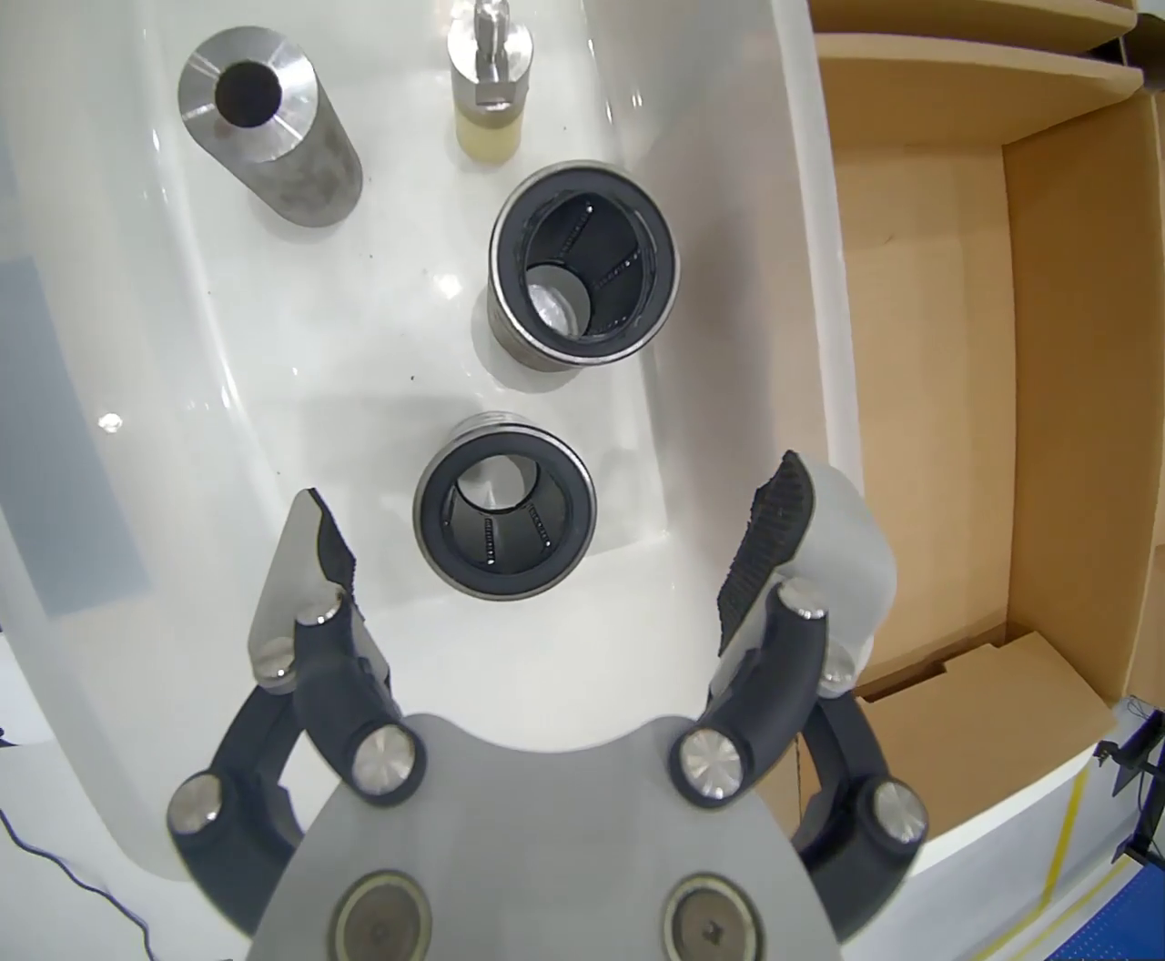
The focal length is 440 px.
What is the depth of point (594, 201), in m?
0.115
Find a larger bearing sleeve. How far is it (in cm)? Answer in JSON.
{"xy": [582, 264], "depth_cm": 16.3}
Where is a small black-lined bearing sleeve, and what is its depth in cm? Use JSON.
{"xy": [506, 505], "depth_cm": 19.5}
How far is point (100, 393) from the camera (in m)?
0.158
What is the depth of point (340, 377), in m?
0.174
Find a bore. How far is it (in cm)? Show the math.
Position in the image: (248, 94)
Endpoints: (248, 61), (248, 127)
Size in pixels = 127 - 61 = 66 px
True size ≈ 1.7 cm
Depth = focal length · true size / size in pixels = 440 · 1.7 / 66 = 11.3 cm
